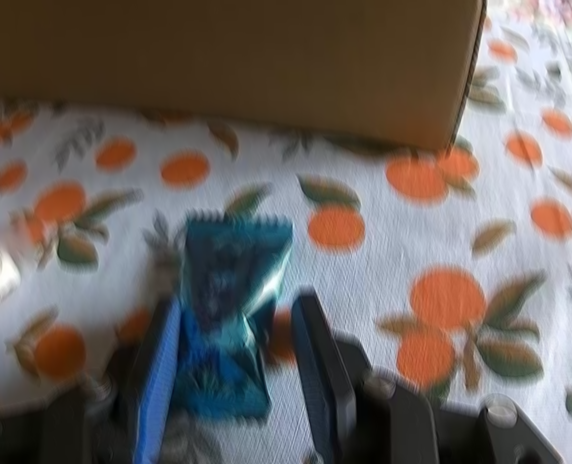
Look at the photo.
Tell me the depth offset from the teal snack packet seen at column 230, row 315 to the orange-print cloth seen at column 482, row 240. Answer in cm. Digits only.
3
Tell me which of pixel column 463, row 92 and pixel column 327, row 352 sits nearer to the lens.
pixel column 327, row 352
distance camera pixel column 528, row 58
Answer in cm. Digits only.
22
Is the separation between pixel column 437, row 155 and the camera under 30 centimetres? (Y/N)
Y
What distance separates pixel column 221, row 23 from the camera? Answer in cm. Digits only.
14
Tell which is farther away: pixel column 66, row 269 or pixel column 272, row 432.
pixel column 66, row 269
